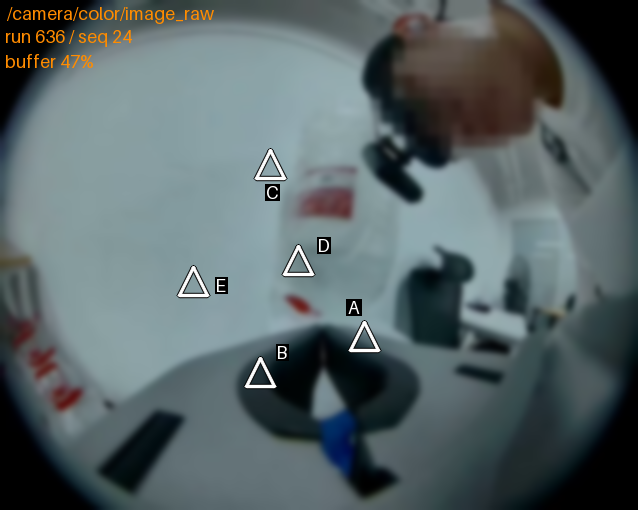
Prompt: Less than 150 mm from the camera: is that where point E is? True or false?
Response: false

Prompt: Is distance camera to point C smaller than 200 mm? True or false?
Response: false

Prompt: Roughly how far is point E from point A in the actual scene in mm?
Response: 437

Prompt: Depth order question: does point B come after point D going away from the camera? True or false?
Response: false

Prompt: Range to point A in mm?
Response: 69

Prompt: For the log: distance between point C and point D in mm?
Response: 318

